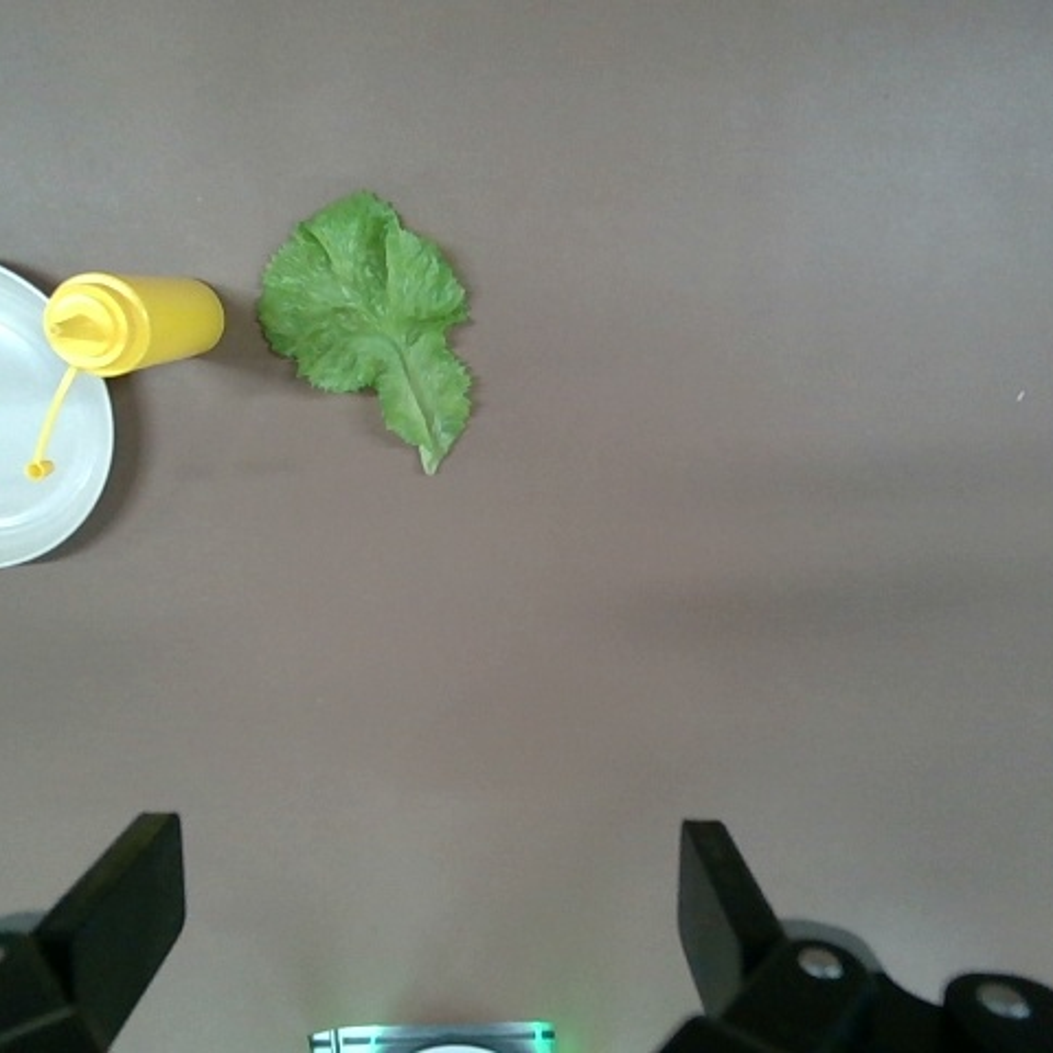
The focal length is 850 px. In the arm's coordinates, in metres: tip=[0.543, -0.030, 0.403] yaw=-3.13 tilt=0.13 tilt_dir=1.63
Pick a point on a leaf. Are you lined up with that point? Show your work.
Leaf: pixel (365, 297)
Spot straight below the gripper: (468, 473)
Error right in the image ≈ -0.061 m
Error up in the image ≈ 0.112 m
Image right, in the arm's axes = (cos(yaw), sin(yaw)) = (cos(-3.13), sin(-3.13)) = (-1.000, -0.012)
Image up, in the arm's axes = (-sin(yaw), cos(yaw)) = (0.012, -1.000)
Move = error right × image right + error up × image up = -0.061 × (-1.000, -0.012) + 0.112 × (0.012, -1.000) = (0.062, -0.111) m
Goal = tip + move = (0.543, -0.030) + (0.062, -0.111) = (0.605, -0.141) m
Distance to move = √(0.062² + (-0.111)²) = 0.127 m
Lined up (within 0.02 m)? 0.127 ≥ 0.02, so no
